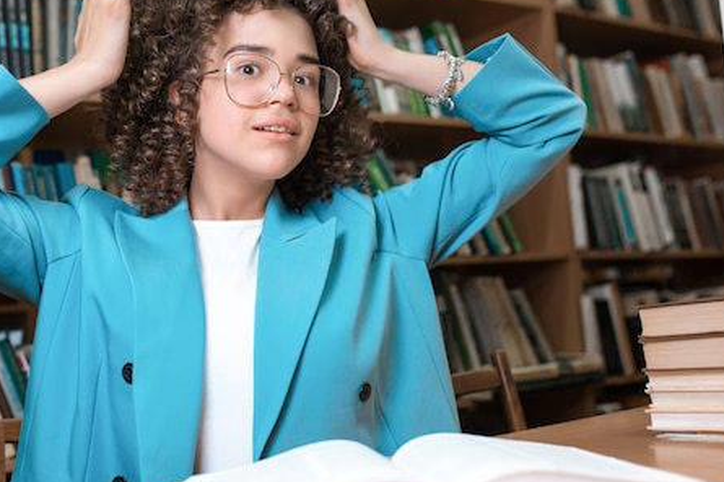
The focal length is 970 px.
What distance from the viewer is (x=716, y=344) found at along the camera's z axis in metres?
1.05

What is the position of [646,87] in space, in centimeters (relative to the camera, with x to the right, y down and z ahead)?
(106, -57, 365)

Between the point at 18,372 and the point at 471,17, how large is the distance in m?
1.85

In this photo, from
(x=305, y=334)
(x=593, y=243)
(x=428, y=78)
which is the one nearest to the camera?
(x=305, y=334)

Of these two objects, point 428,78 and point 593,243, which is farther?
point 593,243

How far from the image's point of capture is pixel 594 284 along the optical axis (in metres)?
3.56

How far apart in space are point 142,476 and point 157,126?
2.08ft

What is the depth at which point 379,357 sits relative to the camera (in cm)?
139

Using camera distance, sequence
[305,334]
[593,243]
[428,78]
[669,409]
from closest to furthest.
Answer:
[669,409] → [305,334] → [428,78] → [593,243]

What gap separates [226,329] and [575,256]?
201 cm

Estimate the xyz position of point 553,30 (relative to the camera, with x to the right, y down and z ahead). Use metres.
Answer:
(0.62, -0.69, 3.18)

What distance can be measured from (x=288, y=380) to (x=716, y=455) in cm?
54

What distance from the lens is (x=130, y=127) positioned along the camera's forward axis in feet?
5.37

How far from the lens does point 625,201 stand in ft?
11.4

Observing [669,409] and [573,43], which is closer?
[669,409]

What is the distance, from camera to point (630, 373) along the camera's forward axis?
3.35 m

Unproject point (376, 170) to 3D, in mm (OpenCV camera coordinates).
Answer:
(41, -202, 2769)

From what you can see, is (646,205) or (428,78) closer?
(428,78)

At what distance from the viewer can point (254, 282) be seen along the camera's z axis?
1.41 m

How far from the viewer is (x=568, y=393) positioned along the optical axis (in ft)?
10.4

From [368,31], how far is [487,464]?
1058 millimetres

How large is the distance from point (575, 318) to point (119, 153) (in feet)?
6.18

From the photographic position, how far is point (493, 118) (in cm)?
153
